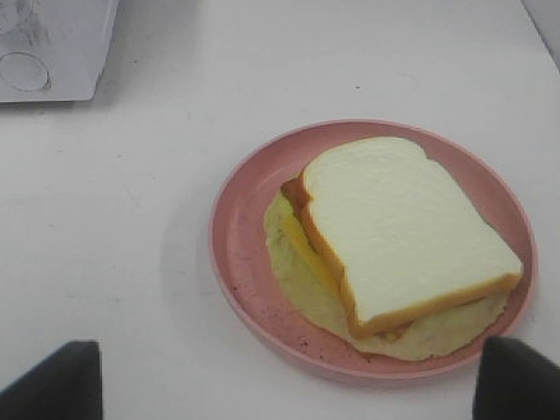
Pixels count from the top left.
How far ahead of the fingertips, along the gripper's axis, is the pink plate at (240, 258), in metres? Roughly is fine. Around 0.29 metres to go.
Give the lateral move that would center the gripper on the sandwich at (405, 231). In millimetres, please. That's 75 millimetres right.
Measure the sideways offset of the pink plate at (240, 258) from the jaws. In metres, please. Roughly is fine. Should be 0.03 metres left.
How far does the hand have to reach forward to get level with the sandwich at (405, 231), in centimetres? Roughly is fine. That'd be 25 centimetres.
